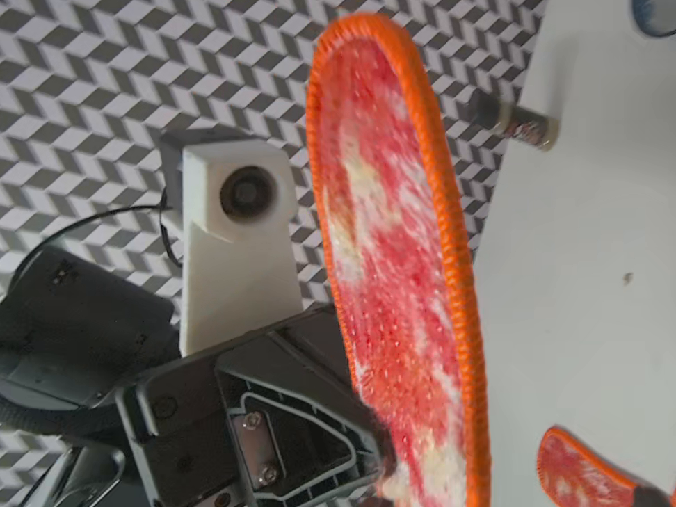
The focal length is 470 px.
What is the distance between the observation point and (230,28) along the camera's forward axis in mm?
602

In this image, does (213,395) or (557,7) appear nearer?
(213,395)

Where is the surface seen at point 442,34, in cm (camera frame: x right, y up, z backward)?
(14.5, 28.1, -61.8)

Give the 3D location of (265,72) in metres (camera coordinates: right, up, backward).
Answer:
(-0.079, 0.208, -0.618)

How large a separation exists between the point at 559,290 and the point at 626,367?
0.115 meters

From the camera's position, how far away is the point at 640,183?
0.335m

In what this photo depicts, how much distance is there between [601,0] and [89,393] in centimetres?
52.8

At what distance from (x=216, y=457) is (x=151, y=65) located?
51.3 centimetres

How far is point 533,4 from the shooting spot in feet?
2.004

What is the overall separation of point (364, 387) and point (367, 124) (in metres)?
0.078

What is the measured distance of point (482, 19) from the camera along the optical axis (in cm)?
61.5

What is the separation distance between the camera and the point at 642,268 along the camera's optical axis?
0.319 m

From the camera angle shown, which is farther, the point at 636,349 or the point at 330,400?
the point at 636,349

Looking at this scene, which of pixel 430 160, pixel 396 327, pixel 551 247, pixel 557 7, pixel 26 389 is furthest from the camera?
pixel 557 7

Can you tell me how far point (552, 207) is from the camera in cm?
45.8

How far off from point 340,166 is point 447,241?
51 mm

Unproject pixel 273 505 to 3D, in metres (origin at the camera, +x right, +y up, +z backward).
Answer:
(-0.020, -0.084, -0.182)

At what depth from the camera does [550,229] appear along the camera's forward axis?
0.456m

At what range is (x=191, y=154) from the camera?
18.4cm

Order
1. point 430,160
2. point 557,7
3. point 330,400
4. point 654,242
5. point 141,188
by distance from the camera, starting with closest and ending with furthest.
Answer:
1. point 430,160
2. point 330,400
3. point 654,242
4. point 557,7
5. point 141,188

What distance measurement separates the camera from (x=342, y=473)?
6.58 inches

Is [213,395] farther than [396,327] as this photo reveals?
Yes

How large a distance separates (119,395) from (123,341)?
7.5 cm
